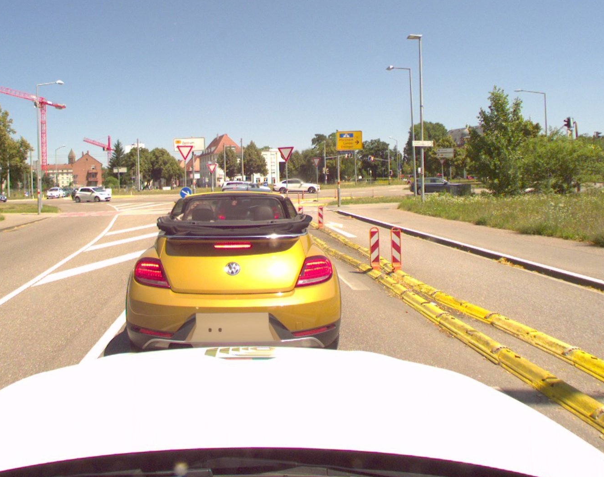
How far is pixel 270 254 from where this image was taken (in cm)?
353

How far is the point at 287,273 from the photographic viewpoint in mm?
3423

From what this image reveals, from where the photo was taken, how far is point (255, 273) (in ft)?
11.1

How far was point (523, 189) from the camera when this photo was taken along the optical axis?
2574 centimetres

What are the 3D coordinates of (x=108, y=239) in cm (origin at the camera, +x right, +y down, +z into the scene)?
(-568, 6, 1222)

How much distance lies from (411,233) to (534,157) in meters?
15.3

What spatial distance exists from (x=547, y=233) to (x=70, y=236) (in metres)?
13.4

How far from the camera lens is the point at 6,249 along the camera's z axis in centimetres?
1098

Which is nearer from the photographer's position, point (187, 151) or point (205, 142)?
point (187, 151)

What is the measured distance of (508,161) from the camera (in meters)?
24.6

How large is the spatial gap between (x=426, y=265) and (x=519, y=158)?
1897 cm

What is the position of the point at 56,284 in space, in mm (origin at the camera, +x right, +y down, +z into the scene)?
(-3966, 736, 6675)

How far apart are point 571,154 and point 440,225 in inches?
606

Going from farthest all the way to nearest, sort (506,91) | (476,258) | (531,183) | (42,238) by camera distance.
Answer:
(531,183)
(506,91)
(42,238)
(476,258)

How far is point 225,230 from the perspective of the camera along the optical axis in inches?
148

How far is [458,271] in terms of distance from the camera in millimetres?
7966

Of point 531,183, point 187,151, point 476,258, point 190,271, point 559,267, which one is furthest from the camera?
point 531,183

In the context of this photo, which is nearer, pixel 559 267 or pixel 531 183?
pixel 559 267

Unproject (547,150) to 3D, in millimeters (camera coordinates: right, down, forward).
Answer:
(12390, -4663, 24635)

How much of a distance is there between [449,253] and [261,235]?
713 cm

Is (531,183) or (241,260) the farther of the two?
(531,183)

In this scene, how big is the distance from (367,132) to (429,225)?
491 inches

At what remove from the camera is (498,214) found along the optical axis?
13662mm
